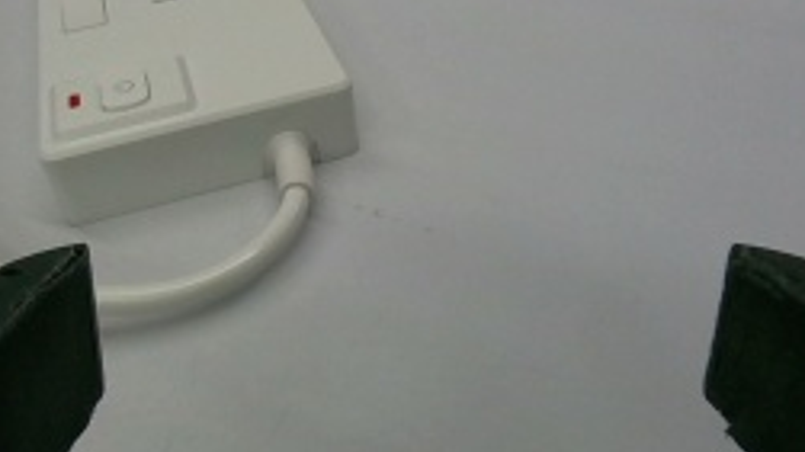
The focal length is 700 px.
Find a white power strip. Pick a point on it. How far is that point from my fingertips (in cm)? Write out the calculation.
Where the fingertips would meet: at (394, 267), depth: about 11.2 cm
White power strip: at (190, 68), depth: about 20.1 cm
Forward = object depth - fingertip depth = 20.1 - 11.2 = 8.9 cm
Right of the fingertips: about -5.1 cm
Down from the fingertips: about -5.2 cm
Total distance = sqrt(forward^2 + right^2 + down^2) = sqrt(8.9^2 + (-5.1)^2 + (-5.2)^2) = 11.5 cm
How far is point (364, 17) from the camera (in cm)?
26.2
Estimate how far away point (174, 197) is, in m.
0.20
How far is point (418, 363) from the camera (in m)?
0.16
